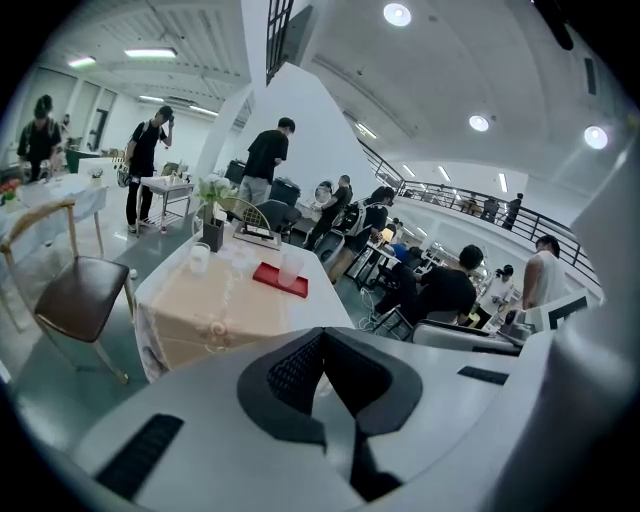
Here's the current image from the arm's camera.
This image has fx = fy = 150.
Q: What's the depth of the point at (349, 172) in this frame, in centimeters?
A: Approximately 356.4 cm.
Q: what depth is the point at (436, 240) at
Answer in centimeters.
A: Looks like 409.9 cm.
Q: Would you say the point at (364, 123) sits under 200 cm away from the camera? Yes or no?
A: No.
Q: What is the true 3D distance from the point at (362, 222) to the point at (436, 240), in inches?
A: Somewhere around 157.4 in.
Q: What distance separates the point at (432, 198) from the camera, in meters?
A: Maybe 4.333 m.
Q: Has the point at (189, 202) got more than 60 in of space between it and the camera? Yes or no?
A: Yes.
